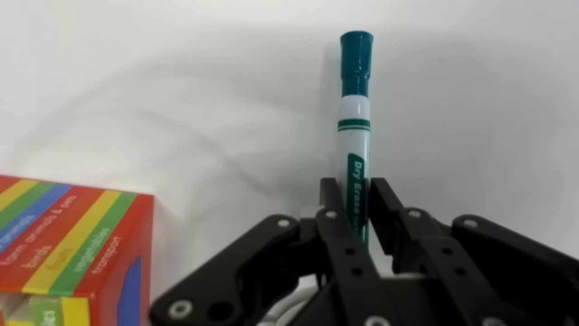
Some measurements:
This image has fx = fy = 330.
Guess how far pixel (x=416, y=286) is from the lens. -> 9.2 cm
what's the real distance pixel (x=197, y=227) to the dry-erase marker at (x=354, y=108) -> 16.4 cm
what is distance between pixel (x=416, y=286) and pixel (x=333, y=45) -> 16.9 cm
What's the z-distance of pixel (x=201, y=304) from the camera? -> 8.3 cm
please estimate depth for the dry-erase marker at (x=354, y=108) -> 17.5 cm
